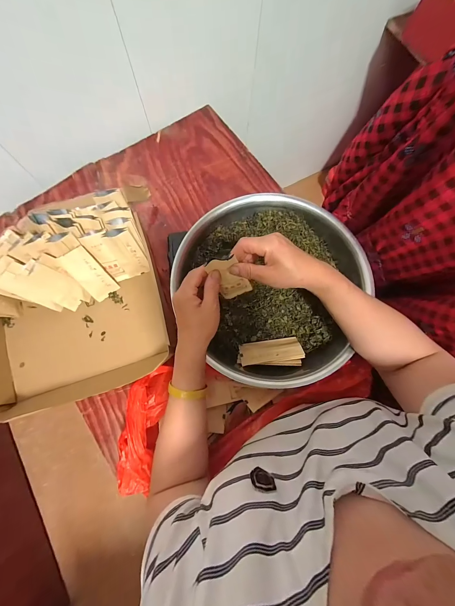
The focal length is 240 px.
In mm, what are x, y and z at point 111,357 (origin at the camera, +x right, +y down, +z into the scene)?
(-233, 110, 476)

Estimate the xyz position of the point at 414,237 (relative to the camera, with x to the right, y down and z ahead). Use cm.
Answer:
(27.1, -9.4, 34.4)

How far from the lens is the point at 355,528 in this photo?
213 millimetres

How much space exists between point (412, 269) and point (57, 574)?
1289 millimetres

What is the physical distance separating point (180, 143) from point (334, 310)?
530mm

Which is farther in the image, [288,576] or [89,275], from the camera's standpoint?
[89,275]

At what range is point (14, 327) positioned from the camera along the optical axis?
464 millimetres

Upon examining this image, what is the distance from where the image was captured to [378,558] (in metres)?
0.19

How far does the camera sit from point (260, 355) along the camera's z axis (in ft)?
1.40

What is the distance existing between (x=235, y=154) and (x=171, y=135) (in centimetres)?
16.4

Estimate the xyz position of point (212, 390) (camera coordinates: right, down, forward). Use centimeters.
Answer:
(-2.7, 15.8, 42.7)

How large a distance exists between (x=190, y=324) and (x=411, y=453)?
10.98 inches

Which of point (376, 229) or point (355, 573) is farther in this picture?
point (376, 229)

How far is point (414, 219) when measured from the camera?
1.046 feet

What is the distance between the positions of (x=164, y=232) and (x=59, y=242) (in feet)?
0.66

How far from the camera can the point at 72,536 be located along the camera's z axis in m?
0.80

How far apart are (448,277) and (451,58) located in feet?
0.86

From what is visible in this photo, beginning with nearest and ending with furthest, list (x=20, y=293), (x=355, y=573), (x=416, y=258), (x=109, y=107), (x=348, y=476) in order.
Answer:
(x=355, y=573)
(x=348, y=476)
(x=416, y=258)
(x=20, y=293)
(x=109, y=107)

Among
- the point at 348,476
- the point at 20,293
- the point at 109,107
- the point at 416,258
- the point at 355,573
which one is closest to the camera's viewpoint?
the point at 355,573

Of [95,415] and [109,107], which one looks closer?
[95,415]

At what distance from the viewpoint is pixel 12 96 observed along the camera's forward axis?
1.519 ft

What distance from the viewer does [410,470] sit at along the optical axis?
227mm

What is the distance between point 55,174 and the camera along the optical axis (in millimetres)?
569
